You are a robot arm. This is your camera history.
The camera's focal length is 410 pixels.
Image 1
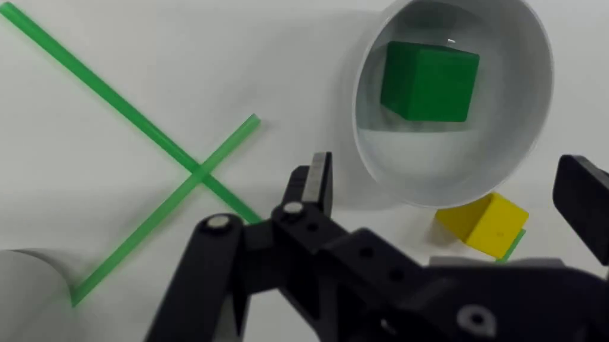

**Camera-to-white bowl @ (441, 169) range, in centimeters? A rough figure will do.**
35 cm

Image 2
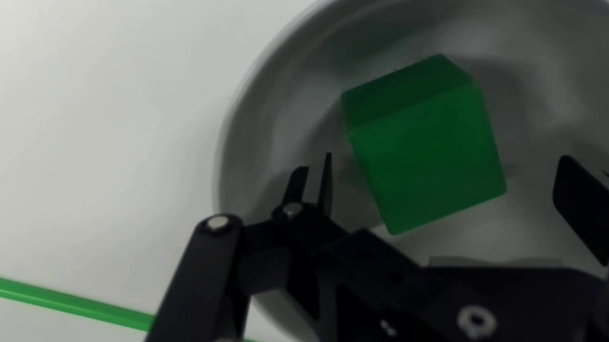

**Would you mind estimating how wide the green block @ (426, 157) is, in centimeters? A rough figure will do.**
5 cm

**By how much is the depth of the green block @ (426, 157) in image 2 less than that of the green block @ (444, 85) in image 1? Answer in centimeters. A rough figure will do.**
13 cm

